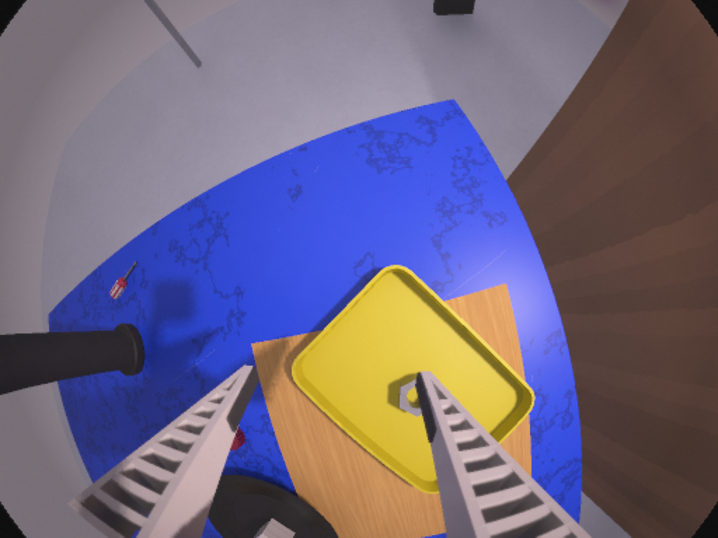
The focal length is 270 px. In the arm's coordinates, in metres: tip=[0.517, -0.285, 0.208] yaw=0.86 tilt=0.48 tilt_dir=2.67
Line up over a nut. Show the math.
Nut: pixel (404, 402)
Going straight down, the gripper lands at: (369, 338)
Offset right in the image: about 0.039 m
Offset up in the image: about -0.067 m
Image right, in the arm's axes = (cos(yaw), sin(yaw)) = (cos(0.86), sin(0.86)) = (0.652, 0.758)
Image up, in the arm's axes = (-sin(yaw), cos(yaw)) = (-0.758, 0.652)
Move = offset right * image right + offset up * image up = 0.039 * (0.652, 0.758) + (-0.067) * (-0.758, 0.652) = (0.076, -0.014) m
Goal = tip + move = (0.517, -0.285) + (0.076, -0.014) = (0.593, -0.299) m
Distance to move = sqrt(0.076^2 + (-0.014)^2) = 0.077 m
Lined up to begin with (within 0.02 m)? 0.077 >= 0.02, so no
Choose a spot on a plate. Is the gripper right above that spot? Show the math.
Plate: pixel (260, 506)
Going straight down, the gripper lands at: (369, 338)
Offset right in the image: about -0.151 m
Offset up in the image: about -0.272 m
Image right, in the arm's axes = (cos(yaw), sin(yaw)) = (cos(0.86), sin(0.86)) = (0.652, 0.758)
Image up, in the arm's axes = (-sin(yaw), cos(yaw)) = (-0.758, 0.652)
Move = offset right * image right + offset up * image up = -0.151 * (0.652, 0.758) + (-0.272) * (-0.758, 0.652) = (0.108, -0.292) m
Goal = tip + move = (0.517, -0.285) + (0.108, -0.292) = (0.625, -0.577) m
Distance to move = sqrt(0.108^2 + (-0.292)^2) = 0.311 m
Lined up (within 0.02 m)? 0.311 >= 0.02, so no
